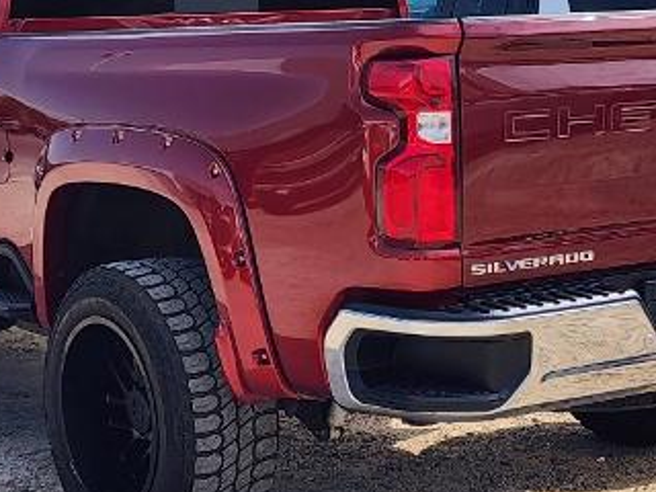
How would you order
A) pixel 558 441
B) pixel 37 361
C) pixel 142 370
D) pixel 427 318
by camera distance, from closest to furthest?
pixel 427 318
pixel 142 370
pixel 558 441
pixel 37 361

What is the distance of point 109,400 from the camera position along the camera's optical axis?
4.41m

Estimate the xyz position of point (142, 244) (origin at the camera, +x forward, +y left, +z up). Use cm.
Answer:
(465, 55, 0)

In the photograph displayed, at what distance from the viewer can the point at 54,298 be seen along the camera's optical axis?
15.2 feet

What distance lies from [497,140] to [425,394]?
0.59 metres

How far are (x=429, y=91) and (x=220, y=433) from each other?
1097 millimetres

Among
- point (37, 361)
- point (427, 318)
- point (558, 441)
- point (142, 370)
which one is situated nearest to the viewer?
point (427, 318)

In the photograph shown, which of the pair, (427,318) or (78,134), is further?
(78,134)

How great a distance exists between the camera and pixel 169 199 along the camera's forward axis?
4.04 metres

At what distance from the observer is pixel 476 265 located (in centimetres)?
351

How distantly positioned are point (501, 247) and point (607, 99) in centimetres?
44

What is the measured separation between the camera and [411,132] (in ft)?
11.3

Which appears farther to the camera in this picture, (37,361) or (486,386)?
(37,361)

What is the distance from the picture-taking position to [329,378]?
11.9 ft

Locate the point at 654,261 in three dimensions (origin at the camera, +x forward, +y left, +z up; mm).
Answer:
(3805, -781, -36)

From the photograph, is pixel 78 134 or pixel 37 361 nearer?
pixel 78 134

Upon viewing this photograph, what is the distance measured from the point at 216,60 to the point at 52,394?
45.5 inches

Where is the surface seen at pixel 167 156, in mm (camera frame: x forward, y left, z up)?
(3972, 407, 226)

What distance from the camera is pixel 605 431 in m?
5.33

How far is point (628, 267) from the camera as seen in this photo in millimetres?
3780

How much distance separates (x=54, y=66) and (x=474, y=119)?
4.92 ft

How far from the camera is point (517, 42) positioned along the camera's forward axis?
11.4 feet

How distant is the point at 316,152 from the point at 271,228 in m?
0.24
